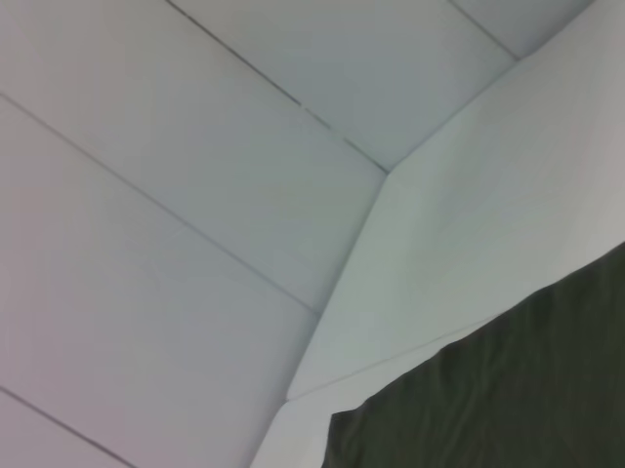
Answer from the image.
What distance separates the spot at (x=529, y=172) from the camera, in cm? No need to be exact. About 69 cm
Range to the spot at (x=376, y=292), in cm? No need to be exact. About 90 cm
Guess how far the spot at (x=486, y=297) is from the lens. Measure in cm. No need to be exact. About 60 cm
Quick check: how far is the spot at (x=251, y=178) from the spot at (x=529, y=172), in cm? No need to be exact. About 57 cm
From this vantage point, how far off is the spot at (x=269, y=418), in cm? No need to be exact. About 100 cm
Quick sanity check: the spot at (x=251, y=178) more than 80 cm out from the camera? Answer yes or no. Yes
